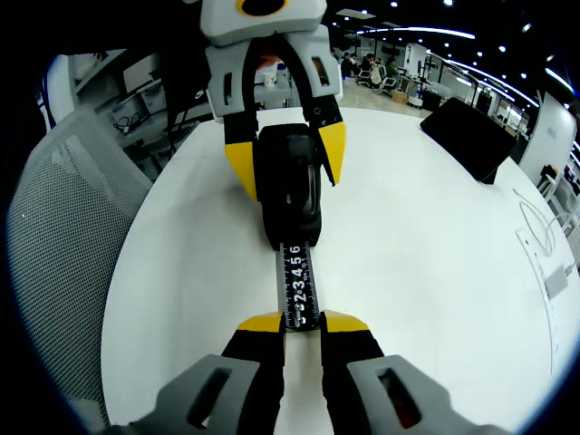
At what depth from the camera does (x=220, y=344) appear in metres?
0.11

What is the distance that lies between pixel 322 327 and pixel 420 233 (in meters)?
0.14

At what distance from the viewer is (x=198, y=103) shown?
768mm

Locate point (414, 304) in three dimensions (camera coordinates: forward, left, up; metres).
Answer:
(0.122, -0.092, -0.065)

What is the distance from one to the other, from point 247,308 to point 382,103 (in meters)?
4.14

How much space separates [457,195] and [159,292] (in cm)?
37.8

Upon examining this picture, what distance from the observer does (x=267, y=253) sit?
15.8 cm

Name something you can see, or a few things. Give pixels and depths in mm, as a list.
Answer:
- case (291,187): 122 mm

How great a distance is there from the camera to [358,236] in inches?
6.56

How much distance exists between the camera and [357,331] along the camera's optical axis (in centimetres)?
7.9

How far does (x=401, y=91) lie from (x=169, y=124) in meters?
4.85

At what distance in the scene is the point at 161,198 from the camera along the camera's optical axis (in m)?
0.21

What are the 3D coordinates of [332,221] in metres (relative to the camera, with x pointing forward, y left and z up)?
(0.179, -0.032, 0.002)

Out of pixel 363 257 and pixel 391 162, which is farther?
pixel 391 162

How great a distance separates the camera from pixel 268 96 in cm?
77.7

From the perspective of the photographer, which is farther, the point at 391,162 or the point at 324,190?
the point at 391,162

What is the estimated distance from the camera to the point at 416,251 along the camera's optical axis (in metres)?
0.15

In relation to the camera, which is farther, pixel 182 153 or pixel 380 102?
pixel 380 102
